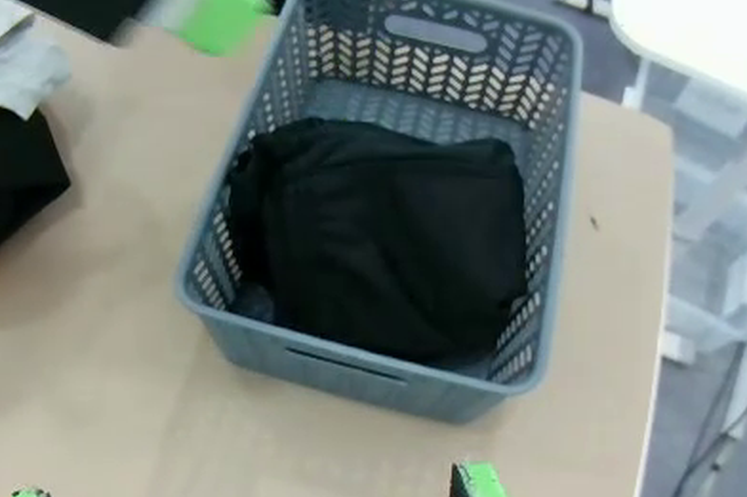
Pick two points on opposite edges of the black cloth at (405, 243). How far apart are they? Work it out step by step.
Actual size ≈ 19.4 cm
Edge pixels: (231, 223), (524, 258)
Size in pixels = √((524 − 231)² + (258 − 223)²) = 295 px
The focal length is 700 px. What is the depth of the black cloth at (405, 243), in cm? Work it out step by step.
Distance from the camera = focal length × actual size ÷ size in pixels = 700 × 19.4 ÷ 295 = 46.0 cm
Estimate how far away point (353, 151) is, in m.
0.421
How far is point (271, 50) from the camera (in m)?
0.466
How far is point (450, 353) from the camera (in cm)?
45.9
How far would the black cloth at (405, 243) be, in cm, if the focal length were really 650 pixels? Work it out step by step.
Distance from the camera = focal length × actual size ÷ size in pixels = 650 × 19.4 ÷ 295 = 42.7 cm
